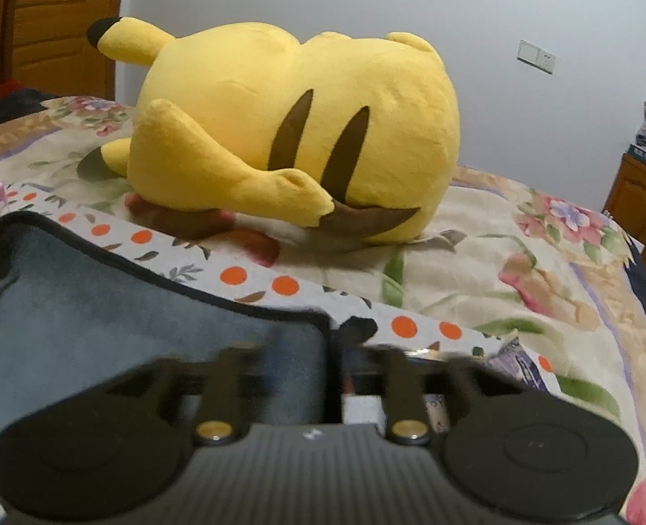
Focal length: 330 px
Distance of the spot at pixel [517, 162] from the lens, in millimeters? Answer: In this image, the depth of the spot at pixel [517, 162] is roughly 1210 mm.
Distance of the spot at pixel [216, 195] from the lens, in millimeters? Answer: In this image, the depth of the spot at pixel [216, 195] is roughly 274 mm.
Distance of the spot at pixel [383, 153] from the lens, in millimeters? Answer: In this image, the depth of the spot at pixel [383, 153] is roughly 278 mm.
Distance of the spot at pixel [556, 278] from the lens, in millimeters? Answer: In this image, the depth of the spot at pixel [556, 278] is roughly 384 mm.
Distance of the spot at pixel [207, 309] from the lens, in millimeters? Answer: In this image, the depth of the spot at pixel [207, 309] is roughly 210 mm.
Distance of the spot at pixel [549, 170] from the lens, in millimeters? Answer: In this image, the depth of the spot at pixel [549, 170] is roughly 1179 mm.
